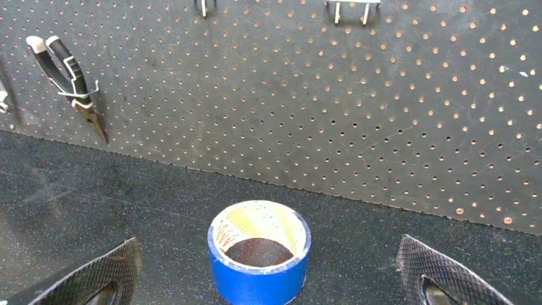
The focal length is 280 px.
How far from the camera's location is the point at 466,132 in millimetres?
299

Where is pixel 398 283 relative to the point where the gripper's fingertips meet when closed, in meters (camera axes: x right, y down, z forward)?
(0.124, 0.093, 0.167)

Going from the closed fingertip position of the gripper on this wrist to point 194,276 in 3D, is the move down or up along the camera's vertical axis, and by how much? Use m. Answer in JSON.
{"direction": "down", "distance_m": 0.086}

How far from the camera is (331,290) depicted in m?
0.26

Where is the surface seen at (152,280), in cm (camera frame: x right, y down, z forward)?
(-11.1, 11.8, 26.0)

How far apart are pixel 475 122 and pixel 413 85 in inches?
3.01

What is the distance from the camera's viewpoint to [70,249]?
0.29 m

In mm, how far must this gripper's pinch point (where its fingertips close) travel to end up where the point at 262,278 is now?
137

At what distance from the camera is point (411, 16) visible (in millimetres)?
270

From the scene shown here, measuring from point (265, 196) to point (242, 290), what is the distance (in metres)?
0.16

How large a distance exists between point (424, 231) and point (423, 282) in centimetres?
28.5

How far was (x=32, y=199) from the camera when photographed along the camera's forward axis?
1.150 feet

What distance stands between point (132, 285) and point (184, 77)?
322mm

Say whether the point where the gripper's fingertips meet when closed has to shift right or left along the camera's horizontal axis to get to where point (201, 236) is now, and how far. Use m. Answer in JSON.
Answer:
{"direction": "left", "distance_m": 0.077}

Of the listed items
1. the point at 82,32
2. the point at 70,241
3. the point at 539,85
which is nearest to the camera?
the point at 539,85

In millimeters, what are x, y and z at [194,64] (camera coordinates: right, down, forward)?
(-97, -117, 358)

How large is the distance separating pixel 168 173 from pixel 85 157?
5.88 inches

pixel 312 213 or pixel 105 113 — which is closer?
pixel 312 213

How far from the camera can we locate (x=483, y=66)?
0.886 ft

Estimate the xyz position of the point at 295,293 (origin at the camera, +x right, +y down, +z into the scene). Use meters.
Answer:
(0.024, 0.125, 0.250)

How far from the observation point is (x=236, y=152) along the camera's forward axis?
15.55 inches

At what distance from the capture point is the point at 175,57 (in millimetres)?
361

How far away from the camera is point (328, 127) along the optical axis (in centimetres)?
34.2

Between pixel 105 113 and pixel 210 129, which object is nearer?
pixel 210 129

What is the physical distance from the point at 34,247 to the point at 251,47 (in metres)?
0.32

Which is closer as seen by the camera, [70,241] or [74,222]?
[70,241]

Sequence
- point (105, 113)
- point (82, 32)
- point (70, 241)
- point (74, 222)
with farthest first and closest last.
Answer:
point (105, 113) → point (82, 32) → point (74, 222) → point (70, 241)
